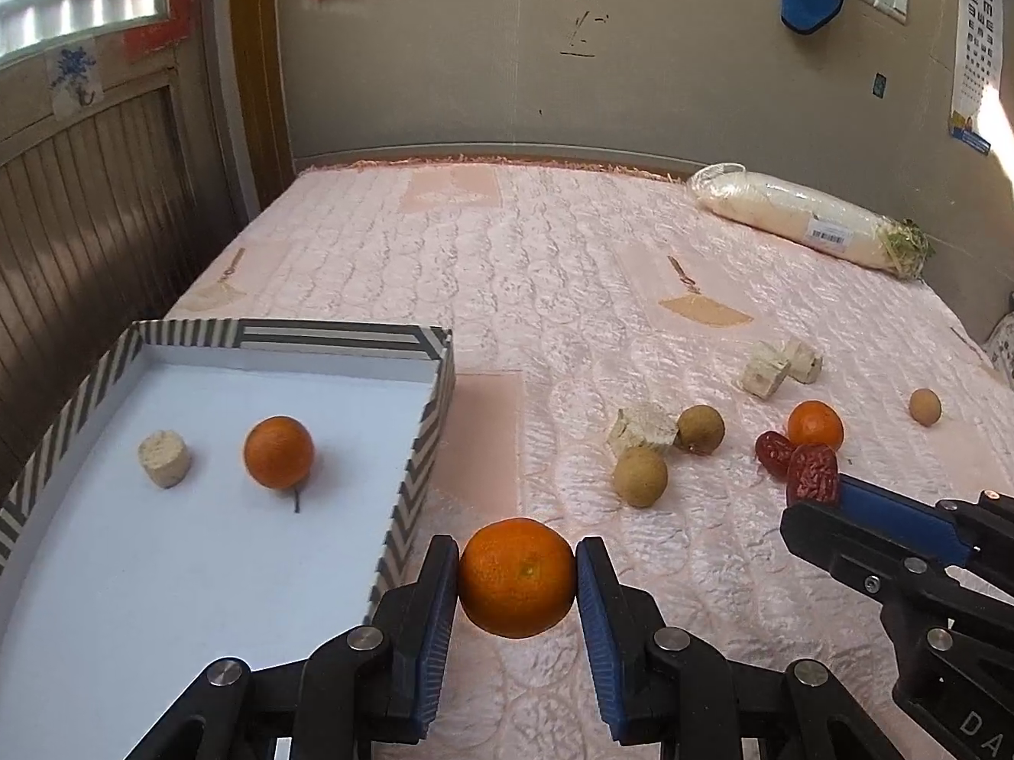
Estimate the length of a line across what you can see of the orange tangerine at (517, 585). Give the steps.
Real span ≈ 3.2 cm
Opposite edges: (517, 517), (517, 639)
Apparent span = 639 - 517 = 122 px
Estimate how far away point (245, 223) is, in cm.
59.7
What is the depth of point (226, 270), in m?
0.341
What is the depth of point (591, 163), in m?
0.552
